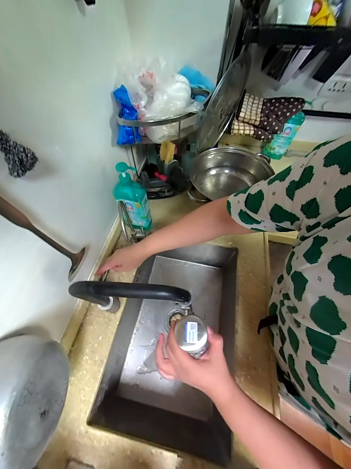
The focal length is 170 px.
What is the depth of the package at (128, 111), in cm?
49.8
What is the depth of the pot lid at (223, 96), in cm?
61.8
